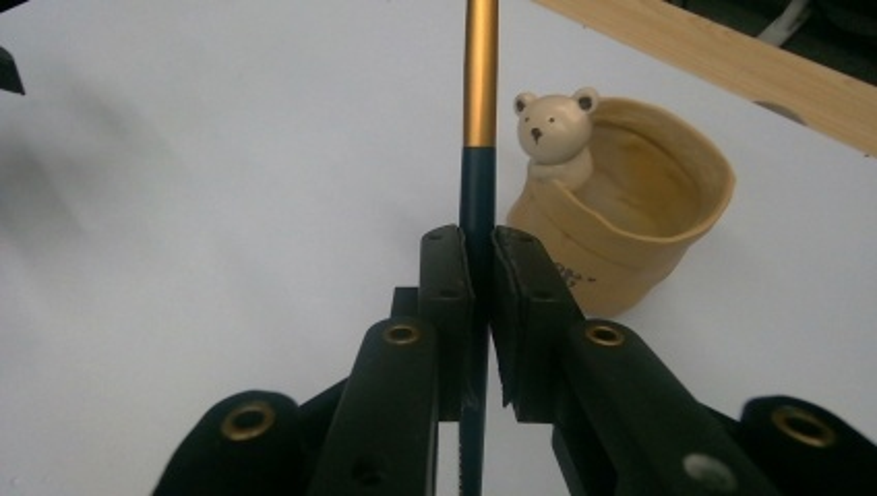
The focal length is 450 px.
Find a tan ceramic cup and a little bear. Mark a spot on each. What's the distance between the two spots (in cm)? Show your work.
Tan ceramic cup: at (638, 242), depth ~ 16.5 cm
Little bear: at (555, 127), depth ~ 16.3 cm
Gap across the image ~ 5.2 cm
Depth gap = 16.5 - 16.3 = 0.2 cm
Straight-line distance = sqrt(gap across the image**2 + depth gap**2) = sqrt(5.2**2 + 0.2**2) = 5.2 cm
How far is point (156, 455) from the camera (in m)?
0.209
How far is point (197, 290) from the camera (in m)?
0.251
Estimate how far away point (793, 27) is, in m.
1.346
